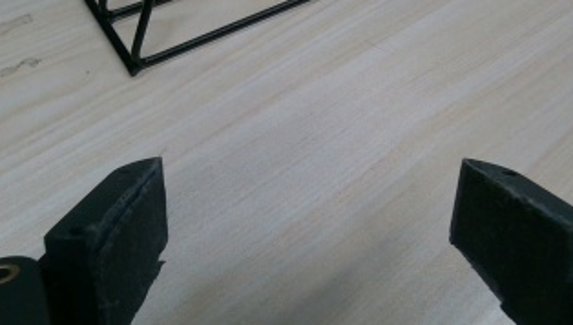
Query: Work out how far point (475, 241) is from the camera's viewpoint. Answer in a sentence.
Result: Point (475, 241) lies at roughly 8.6 cm from the camera.
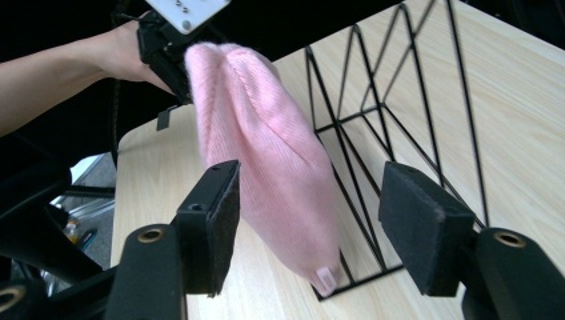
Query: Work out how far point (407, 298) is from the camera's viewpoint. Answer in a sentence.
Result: Point (407, 298) lies at roughly 24.2 cm from the camera.
